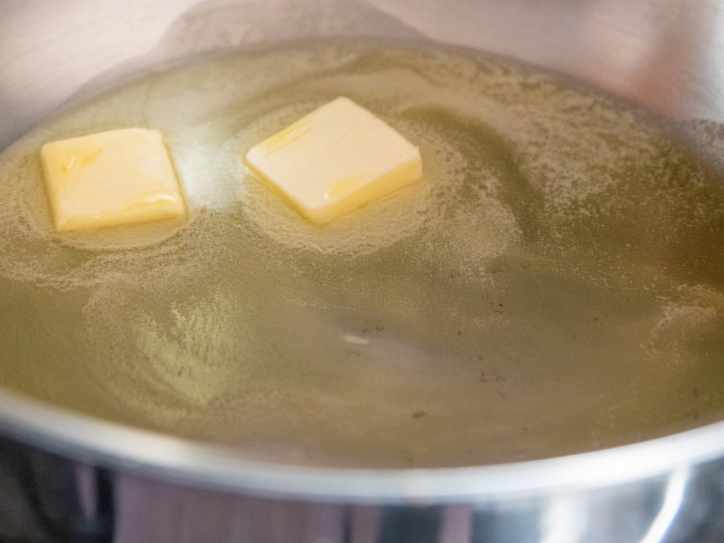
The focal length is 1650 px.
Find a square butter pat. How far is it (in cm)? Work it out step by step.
Position in the image: (336, 161)
Opposite edges: (250, 166), (419, 155)
Size in pixels = sqrt((419 - 250)^2 + (166 - 155)^2) = 169 px
Actual size: about 4.1 cm
Depth = focal length * actual size / size in pixels = 1650 * 4.1 / 169 = 40.0 cm
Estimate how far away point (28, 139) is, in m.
0.413
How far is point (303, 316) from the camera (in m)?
0.373
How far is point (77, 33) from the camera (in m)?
0.430
